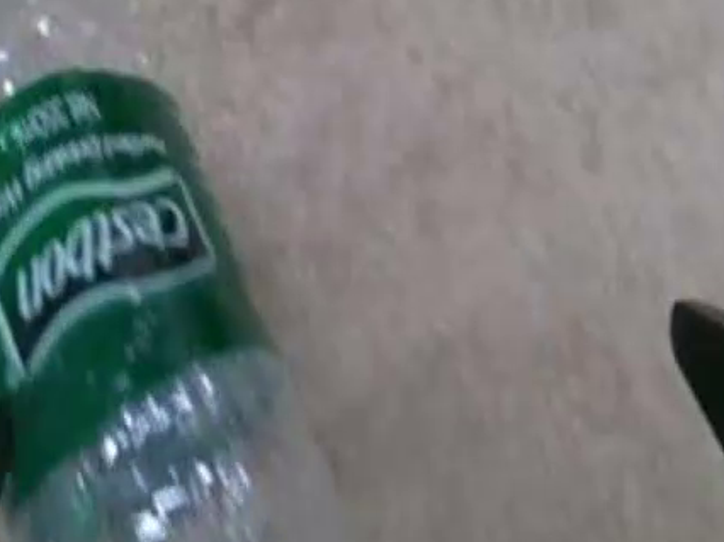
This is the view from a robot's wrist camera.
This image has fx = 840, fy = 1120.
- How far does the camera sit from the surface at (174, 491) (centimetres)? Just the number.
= 14.6
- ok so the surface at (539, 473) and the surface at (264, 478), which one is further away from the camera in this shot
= surface at (539, 473)
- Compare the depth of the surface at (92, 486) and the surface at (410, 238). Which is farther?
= surface at (410, 238)
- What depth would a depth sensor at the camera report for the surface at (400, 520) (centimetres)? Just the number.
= 19.4
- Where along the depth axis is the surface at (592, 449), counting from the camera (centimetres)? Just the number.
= 20.3
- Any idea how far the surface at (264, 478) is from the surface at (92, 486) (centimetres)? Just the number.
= 3.1
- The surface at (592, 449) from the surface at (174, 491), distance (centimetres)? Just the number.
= 10.4
